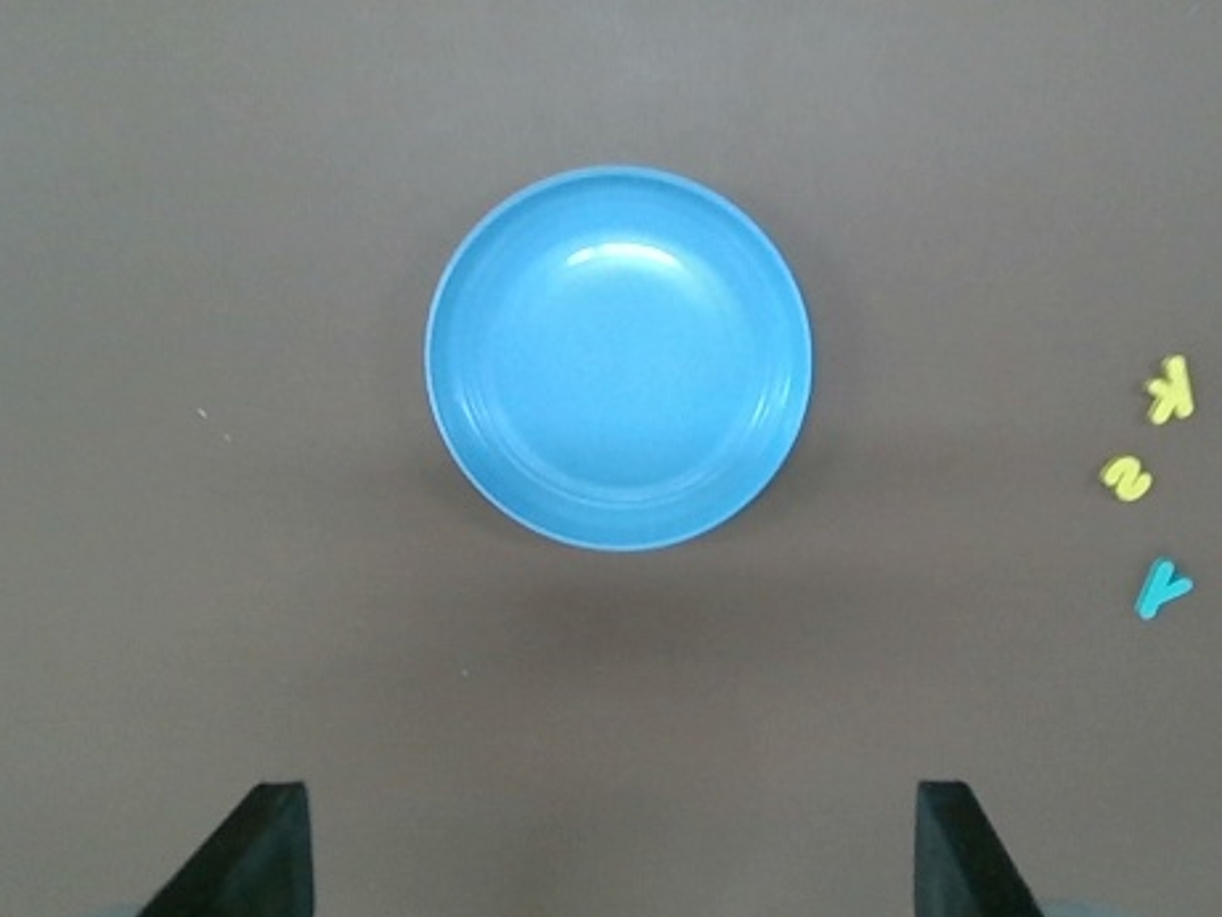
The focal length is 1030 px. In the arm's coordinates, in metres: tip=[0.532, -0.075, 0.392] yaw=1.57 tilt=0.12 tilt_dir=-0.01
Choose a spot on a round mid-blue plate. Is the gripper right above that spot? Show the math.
Round mid-blue plate: at (616, 332)
Going straight down, the gripper lands at: (662, 385)
Error right in the image ≈ -0.024 m
Error up in the image ≈ 0.029 m
Image right, in the arm's axes = (cos(yaw), sin(yaw)) = (cos(1.57), sin(1.57)) = (0.001, 1.000)
Image up, in the arm's axes = (-sin(yaw), cos(yaw)) = (-1.000, 0.001)
Move = error right · image right + error up · image up = -0.024 · (0.001, 1.000) + 0.029 · (-1.000, 0.001) = (-0.029, -0.024) m
New position = tip + move = (0.532, -0.075) + (-0.029, -0.024) = (0.503, -0.099) m
Distance to move = √((-0.029)² + (-0.024)²) = 0.038 m
Lined up (within 0.02 m)? 0.038 ≥ 0.02, so no
